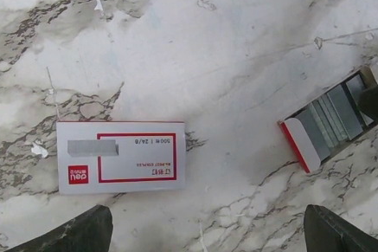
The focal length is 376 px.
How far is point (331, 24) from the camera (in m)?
0.252
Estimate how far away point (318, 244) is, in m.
0.129
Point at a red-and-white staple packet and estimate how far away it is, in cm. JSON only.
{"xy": [120, 156], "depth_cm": 20.6}
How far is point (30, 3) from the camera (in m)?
0.196
